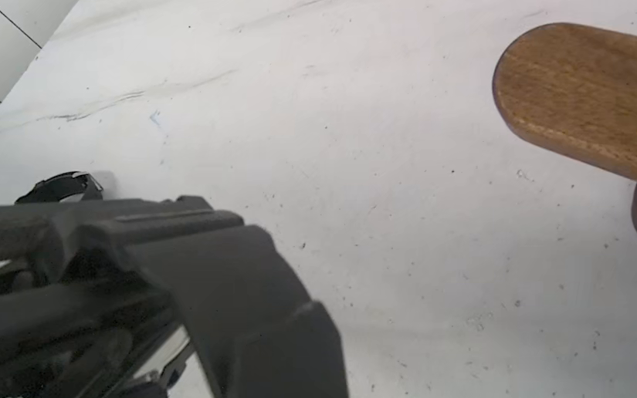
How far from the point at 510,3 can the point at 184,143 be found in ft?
0.973

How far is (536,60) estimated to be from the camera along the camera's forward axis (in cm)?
33.5

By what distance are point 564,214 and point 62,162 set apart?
1.523 ft

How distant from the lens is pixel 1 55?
660 mm

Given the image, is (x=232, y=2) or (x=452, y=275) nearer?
(x=452, y=275)

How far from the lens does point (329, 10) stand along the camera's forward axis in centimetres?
48.0

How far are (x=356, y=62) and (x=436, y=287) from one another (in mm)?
195

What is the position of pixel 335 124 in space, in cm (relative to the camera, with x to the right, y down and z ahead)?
(1.2, -5.7, 41.3)

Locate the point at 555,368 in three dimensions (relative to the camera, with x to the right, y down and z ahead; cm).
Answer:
(12.8, 8.5, 29.0)

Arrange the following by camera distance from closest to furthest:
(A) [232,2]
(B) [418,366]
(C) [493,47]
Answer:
1. (B) [418,366]
2. (C) [493,47]
3. (A) [232,2]

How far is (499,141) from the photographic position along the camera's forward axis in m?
0.366

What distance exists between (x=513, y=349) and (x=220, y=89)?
0.328 meters

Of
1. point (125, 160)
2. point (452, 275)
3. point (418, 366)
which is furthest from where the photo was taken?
point (125, 160)

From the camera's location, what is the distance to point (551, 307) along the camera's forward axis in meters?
0.308

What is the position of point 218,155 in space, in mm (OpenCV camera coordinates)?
(-87, -36, 440)

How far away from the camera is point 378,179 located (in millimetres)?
381

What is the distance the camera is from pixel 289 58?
0.471m

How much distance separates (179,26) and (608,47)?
17.07 inches

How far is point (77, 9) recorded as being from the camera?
664 mm

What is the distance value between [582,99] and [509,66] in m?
0.052

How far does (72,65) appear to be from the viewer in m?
0.631

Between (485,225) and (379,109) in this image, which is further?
(379,109)
